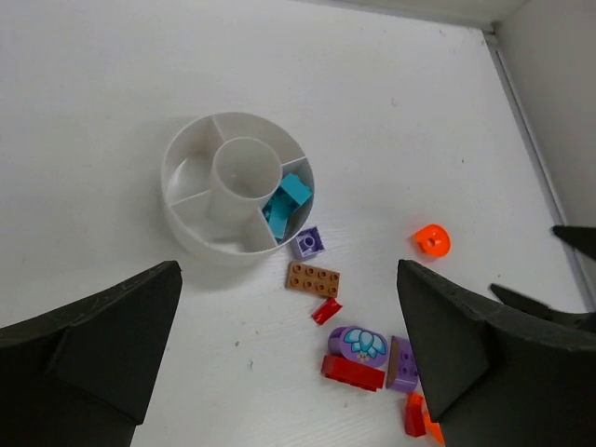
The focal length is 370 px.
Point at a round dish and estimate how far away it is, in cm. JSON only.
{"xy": [191, 237], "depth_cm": 32.2}
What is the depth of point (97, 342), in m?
0.09
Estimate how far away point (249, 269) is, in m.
0.42
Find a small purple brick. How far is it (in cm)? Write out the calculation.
Pixel: (308, 243)
Edges: (292, 249), (321, 239)
Span in pixels = √((321 − 292)² + (249 − 239)²) = 31 px
Physical span ≈ 3.8 cm
Distance = focal length × physical span ÷ span in pixels = 370 × 3.8 ÷ 31 = 45.4 cm
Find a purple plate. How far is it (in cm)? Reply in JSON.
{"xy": [403, 363], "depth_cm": 43.2}
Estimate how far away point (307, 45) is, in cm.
55.1
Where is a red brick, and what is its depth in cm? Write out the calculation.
Pixel: (353, 372)
Edges: (323, 364), (383, 382)
Span in pixels = √((383 − 323)² + (382 − 364)²) = 63 px
Physical span ≈ 7.0 cm
Distance = focal length × physical span ÷ span in pixels = 370 × 7.0 ÷ 63 = 41.1 cm
